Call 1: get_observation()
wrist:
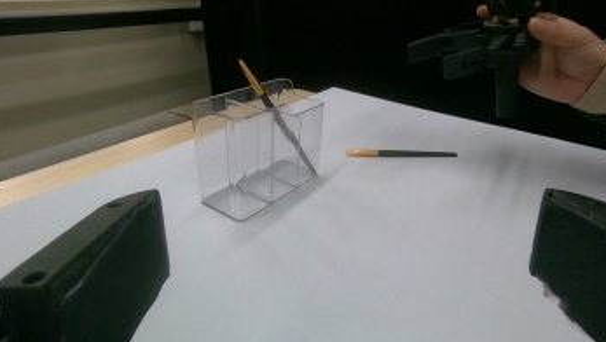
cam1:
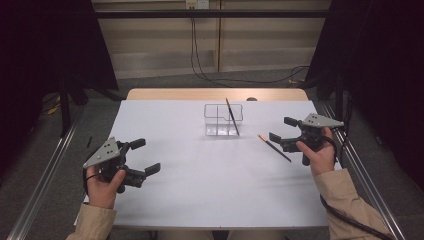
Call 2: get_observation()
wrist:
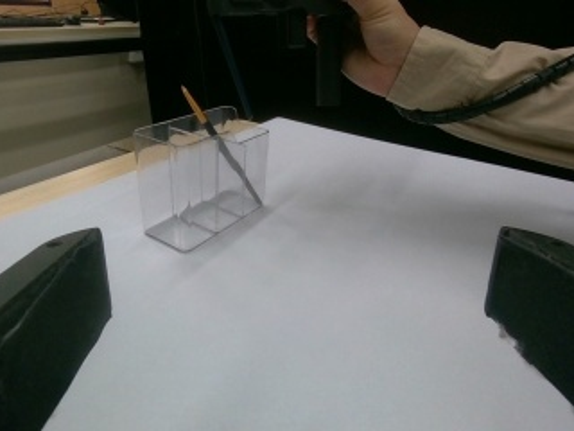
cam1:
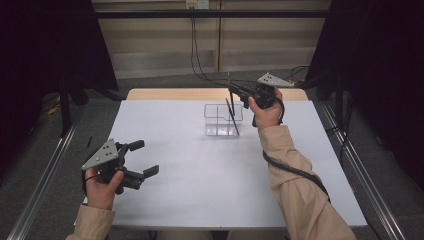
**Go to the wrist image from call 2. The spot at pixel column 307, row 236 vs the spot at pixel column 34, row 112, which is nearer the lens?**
spot at pixel column 307, row 236

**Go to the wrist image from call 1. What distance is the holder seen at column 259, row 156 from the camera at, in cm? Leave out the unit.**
33.3

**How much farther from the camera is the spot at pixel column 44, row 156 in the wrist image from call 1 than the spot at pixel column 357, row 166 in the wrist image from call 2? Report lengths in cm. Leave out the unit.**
85.4

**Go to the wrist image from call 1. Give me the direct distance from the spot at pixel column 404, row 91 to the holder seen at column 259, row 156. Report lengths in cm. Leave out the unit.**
78.6

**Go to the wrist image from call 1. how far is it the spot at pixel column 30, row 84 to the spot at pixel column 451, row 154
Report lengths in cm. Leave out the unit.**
143.1

